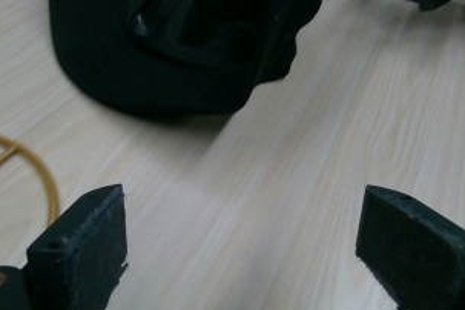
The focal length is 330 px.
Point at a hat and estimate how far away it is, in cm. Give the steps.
Pixel: (161, 57)
Endpoints: (57, 57), (293, 57)
Span in pixels = 293 − 57 = 236 px
Actual span ≈ 19.6 cm
Distance from the camera = focal length × actual span ÷ span in pixels = 330 × 19.6 ÷ 236 = 27.4 cm
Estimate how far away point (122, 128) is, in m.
0.229
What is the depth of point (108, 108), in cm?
24.1
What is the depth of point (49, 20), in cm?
30.7
